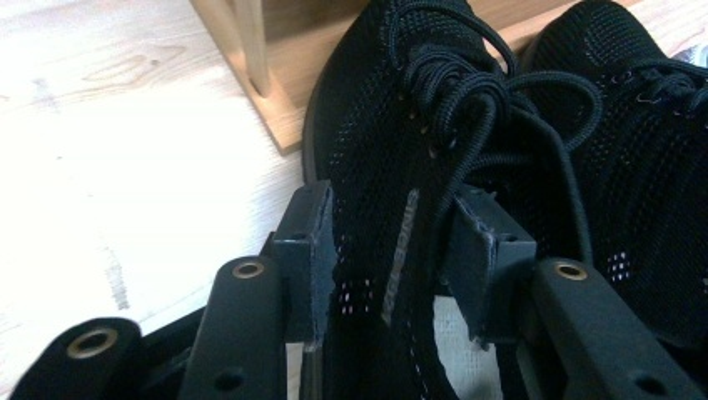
Query: What's the as-the-crow-flies distance from point [313, 332] to point [69, 177] (centimetres)? Tell me briefly.
Result: The actual distance between point [313, 332] and point [69, 177] is close to 18.7 cm.
Query: What depth would a depth sensor at the camera report for point [673, 309] (centimetres)? Tell me briefly.
Result: The distance from the camera to point [673, 309] is 12.4 cm.
Query: Please compare point [705, 192] and point [313, 332] and say which is nearer to the camera. Tell me briefly.
Result: From the camera's viewpoint, the closer of point [705, 192] and point [313, 332] is point [313, 332].
